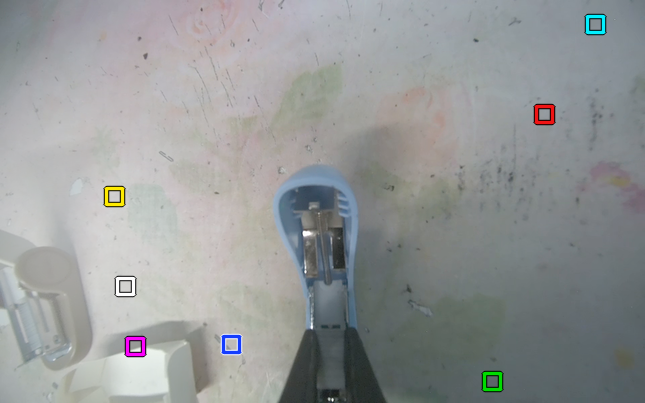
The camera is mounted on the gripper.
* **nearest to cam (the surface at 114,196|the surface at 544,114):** The surface at 544,114.
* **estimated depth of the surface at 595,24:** 11 cm.
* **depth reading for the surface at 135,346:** 13 cm.
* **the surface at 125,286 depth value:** 14 cm.
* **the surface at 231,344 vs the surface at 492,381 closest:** The surface at 492,381.
